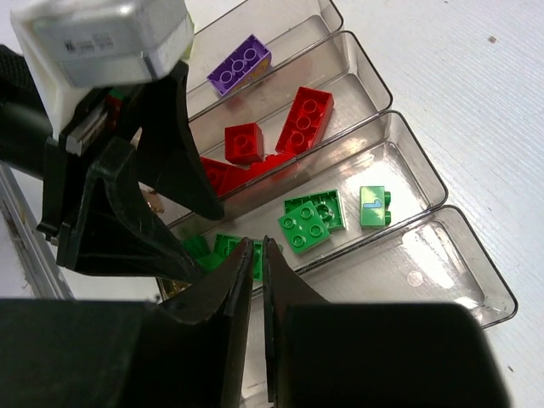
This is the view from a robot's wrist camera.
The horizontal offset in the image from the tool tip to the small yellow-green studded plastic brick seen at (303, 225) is 30 millimetres to the right.
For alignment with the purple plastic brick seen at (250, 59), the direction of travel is left.
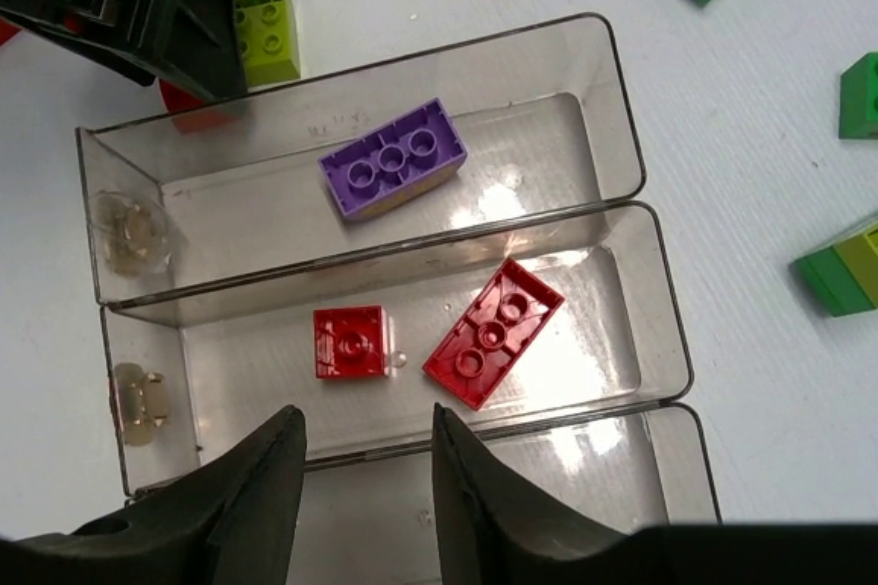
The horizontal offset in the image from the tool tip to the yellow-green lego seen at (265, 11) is 59 millimetres to the left.
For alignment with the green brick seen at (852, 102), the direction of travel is right.
